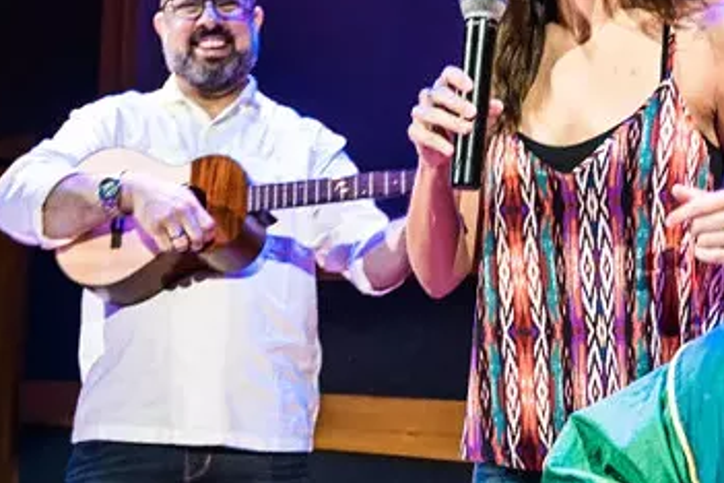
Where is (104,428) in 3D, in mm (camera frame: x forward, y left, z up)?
(2465, 544, -395)

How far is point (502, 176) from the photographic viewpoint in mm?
1622

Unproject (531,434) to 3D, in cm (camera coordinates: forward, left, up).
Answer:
(153, -22, -25)

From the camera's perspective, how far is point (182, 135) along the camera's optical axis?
2795 millimetres

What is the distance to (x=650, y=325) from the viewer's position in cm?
150

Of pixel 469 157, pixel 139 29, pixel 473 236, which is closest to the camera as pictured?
pixel 469 157

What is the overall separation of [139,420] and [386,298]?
3127 mm

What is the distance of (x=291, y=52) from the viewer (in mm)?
5910

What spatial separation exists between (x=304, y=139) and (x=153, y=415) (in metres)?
0.78

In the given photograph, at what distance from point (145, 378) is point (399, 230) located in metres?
0.63

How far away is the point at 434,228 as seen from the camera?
1.69m

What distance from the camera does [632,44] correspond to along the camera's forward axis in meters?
1.60

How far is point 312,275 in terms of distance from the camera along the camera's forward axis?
275cm

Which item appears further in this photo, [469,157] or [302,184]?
[302,184]

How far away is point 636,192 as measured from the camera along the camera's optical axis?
4.95 ft

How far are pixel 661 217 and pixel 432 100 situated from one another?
1.07 feet

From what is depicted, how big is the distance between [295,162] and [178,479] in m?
0.81

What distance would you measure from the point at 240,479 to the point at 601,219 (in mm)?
1192

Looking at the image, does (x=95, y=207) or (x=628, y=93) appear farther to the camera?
(x=95, y=207)

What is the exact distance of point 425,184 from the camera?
1.64 meters

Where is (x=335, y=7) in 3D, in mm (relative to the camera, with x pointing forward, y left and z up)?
(5734, 128, 1117)

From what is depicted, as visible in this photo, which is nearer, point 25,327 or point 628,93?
point 628,93

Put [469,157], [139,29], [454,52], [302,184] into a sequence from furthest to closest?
[139,29] → [454,52] → [302,184] → [469,157]
